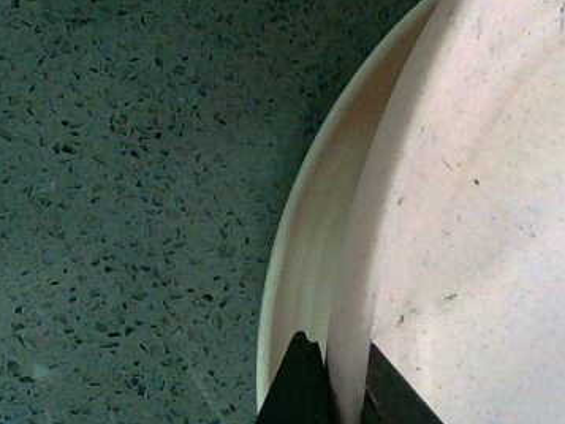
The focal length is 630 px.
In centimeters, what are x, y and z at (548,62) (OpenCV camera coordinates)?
(5.3, -3.0, 12.7)

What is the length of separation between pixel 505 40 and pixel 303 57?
0.210ft

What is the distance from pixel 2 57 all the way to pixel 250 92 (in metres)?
0.06

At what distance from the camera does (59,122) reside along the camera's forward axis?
0.15m

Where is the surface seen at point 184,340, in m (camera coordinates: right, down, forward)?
(-0.025, 0.033, 0.162)

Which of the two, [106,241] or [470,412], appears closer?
[470,412]

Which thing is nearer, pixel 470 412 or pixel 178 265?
pixel 470 412

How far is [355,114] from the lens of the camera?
135 millimetres

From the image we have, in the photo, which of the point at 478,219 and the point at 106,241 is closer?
the point at 478,219

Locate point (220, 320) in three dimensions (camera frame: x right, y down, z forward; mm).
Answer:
(-16, 28, 164)

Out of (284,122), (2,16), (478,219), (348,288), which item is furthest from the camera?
(284,122)

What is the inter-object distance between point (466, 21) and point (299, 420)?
0.192ft

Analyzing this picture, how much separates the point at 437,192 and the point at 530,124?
0.090 ft

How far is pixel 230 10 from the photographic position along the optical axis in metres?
0.16

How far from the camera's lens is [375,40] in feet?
0.57

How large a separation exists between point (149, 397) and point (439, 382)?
75 mm

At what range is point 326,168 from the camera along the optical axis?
5.27 inches

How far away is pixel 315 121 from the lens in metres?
0.17

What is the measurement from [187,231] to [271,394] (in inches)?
3.24

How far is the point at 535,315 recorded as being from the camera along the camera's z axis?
13.0 cm

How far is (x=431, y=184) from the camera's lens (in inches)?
4.50

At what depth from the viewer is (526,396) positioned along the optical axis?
5.15 inches

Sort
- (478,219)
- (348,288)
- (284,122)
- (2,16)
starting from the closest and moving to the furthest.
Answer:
1. (348,288)
2. (478,219)
3. (2,16)
4. (284,122)
